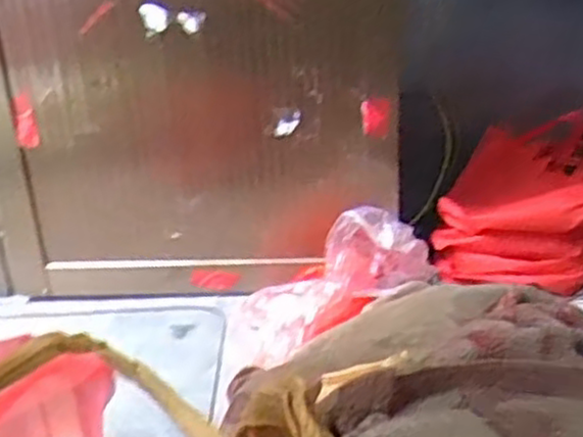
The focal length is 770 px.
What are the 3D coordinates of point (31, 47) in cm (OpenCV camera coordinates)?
(-52.1, -34.3, 156.5)

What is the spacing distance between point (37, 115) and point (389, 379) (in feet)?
3.591

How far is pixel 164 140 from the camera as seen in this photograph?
166.3cm

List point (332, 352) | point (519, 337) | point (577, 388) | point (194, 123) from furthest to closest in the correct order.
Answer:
point (194, 123), point (332, 352), point (519, 337), point (577, 388)

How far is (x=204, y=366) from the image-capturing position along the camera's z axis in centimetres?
142.5

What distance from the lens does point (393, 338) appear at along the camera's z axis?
39.92 inches

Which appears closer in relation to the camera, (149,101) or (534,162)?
(149,101)

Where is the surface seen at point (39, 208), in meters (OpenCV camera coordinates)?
(-0.538, -0.021, 1.666)

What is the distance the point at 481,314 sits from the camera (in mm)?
992

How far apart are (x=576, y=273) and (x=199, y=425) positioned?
122.3cm

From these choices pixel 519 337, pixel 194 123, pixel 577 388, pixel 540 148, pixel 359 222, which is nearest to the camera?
pixel 577 388

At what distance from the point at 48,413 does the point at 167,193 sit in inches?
20.21

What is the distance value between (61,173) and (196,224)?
1.039ft

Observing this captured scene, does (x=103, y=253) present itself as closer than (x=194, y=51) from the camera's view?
No

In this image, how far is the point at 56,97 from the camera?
1.554 metres

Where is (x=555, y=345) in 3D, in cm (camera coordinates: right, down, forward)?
(29.5, 14.2, 84.1)

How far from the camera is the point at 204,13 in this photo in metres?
1.467

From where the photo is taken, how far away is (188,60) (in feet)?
5.098

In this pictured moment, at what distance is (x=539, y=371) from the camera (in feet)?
2.472

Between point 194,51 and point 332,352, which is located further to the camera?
point 194,51

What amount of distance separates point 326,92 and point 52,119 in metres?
0.558

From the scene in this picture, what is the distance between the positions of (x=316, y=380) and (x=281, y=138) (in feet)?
2.272

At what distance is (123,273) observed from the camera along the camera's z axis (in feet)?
5.587
